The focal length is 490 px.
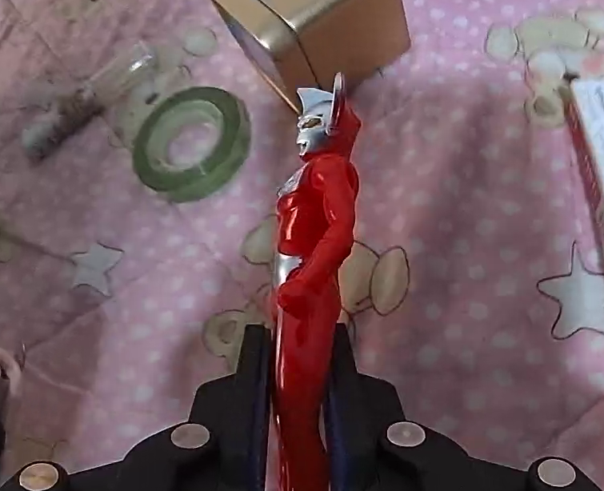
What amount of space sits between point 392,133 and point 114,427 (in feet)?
0.456

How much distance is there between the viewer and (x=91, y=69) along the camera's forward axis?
23.4cm

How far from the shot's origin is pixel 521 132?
0.147m

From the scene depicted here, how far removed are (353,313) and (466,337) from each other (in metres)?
0.034

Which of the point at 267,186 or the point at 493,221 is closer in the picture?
the point at 493,221

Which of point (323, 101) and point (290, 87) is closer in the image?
point (323, 101)

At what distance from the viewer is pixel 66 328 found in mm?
175

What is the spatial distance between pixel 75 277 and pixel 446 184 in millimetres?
143

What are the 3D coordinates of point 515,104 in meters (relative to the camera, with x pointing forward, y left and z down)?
(0.152, -0.073, -0.047)

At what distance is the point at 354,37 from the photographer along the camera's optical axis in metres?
0.154

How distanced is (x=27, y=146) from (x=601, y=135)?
24.4 cm

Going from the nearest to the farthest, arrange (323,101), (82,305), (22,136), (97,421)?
(323,101) < (97,421) < (82,305) < (22,136)

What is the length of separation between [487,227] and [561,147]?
0.038 m

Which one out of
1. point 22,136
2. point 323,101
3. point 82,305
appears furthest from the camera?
point 22,136

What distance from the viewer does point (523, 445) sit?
0.115 m

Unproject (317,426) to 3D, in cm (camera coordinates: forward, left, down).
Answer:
(10.2, -0.3, 3.9)

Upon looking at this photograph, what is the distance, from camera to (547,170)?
0.140m

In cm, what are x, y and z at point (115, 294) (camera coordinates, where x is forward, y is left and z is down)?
(17.4, 6.9, 1.9)

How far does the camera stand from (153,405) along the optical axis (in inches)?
5.98

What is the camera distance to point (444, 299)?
0.451 ft

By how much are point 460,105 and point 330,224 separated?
0.269ft

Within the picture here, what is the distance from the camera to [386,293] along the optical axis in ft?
0.471
